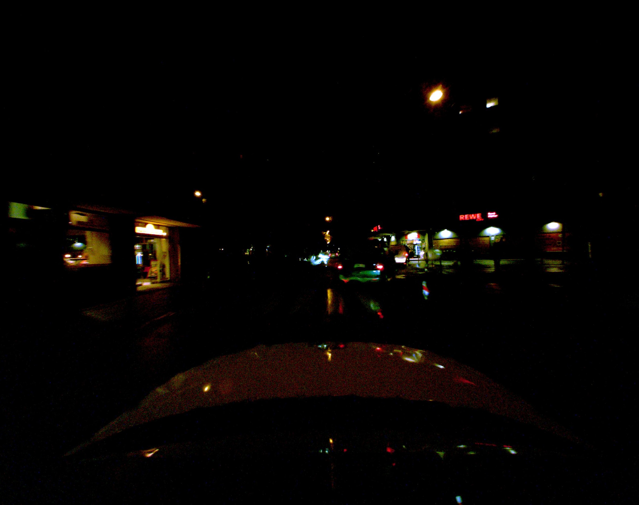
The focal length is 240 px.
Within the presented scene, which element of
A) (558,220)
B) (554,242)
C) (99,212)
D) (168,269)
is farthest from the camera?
(554,242)

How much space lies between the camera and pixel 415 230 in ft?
93.8

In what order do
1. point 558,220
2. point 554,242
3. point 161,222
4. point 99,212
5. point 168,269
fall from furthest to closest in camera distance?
point 554,242 > point 558,220 > point 168,269 > point 161,222 > point 99,212

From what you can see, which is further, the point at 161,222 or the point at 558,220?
the point at 558,220

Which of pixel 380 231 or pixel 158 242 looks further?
pixel 380 231

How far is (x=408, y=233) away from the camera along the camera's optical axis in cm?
2899

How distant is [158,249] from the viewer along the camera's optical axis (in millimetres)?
11867

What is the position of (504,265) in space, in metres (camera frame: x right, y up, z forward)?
(12.69, -1.03, 16.85)

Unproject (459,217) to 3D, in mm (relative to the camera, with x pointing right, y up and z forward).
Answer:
(14617, 3602, 25771)

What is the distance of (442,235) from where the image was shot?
26414mm

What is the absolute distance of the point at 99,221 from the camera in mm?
8305

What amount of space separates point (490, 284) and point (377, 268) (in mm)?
3926

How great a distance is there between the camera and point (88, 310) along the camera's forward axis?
4.14 m

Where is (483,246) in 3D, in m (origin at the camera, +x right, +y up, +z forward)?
(16.52, 0.49, 24.78)

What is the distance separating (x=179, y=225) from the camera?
1260 centimetres

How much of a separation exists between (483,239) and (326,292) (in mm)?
23105

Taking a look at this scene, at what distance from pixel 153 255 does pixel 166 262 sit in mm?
859

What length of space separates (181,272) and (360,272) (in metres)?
9.58

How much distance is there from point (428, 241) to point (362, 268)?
2055 cm

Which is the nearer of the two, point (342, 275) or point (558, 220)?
point (342, 275)

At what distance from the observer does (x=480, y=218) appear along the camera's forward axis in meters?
25.0

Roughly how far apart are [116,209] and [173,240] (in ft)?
15.8

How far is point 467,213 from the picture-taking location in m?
25.5
